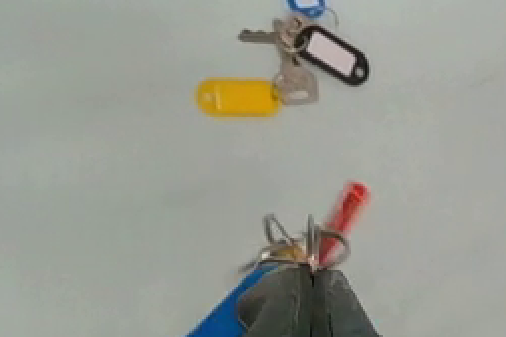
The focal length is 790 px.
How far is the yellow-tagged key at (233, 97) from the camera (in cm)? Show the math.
Real span ≈ 4.5 cm
Edge pixels: (196, 97), (277, 97)
Span in pixels = 277 − 196 = 81 px
Depth = focal length × real span / span in pixels = 790 × 4.5 / 81 = 43.9 cm
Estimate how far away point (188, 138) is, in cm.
41.6
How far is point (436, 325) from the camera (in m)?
0.434
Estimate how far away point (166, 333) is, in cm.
37.8
